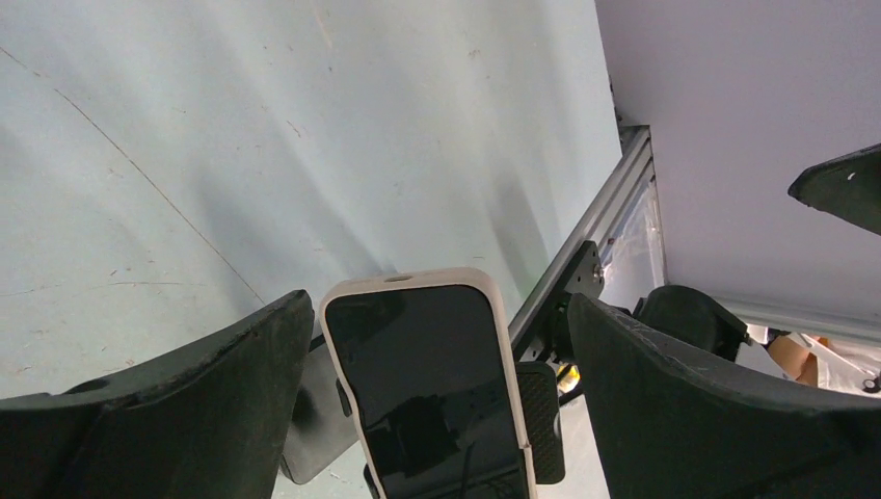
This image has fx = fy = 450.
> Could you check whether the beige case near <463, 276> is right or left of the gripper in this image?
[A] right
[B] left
A
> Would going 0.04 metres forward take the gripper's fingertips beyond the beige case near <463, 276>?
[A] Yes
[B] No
A
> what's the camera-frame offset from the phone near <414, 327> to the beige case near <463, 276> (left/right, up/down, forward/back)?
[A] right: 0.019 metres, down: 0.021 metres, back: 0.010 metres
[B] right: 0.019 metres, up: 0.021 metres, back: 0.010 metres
B
